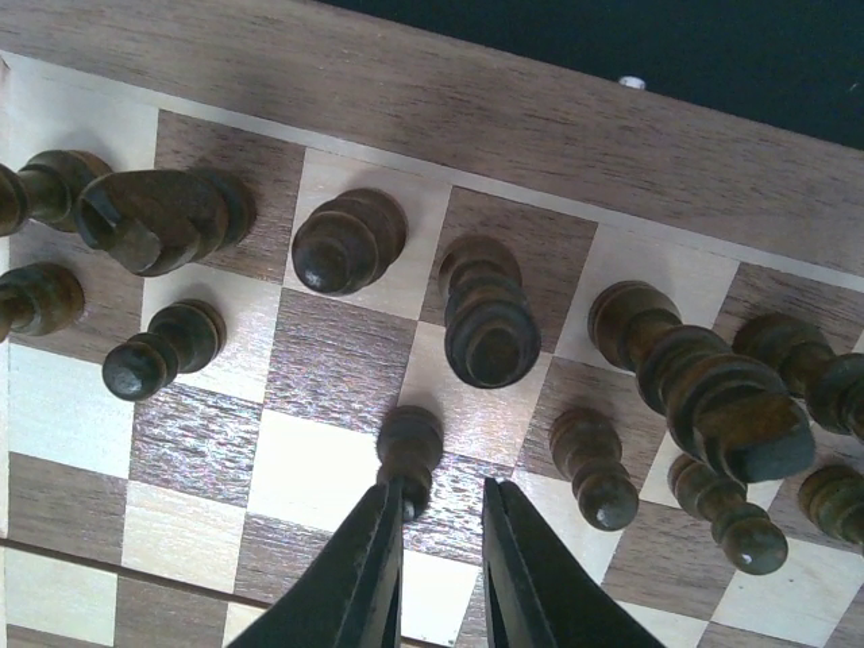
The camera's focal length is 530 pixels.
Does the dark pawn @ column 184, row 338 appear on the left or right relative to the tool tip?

left

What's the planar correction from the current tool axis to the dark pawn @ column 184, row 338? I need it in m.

0.05 left, 0.02 up

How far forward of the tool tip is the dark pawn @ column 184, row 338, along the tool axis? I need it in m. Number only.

0.02

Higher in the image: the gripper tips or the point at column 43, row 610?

the gripper tips

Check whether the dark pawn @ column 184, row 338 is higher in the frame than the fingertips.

yes

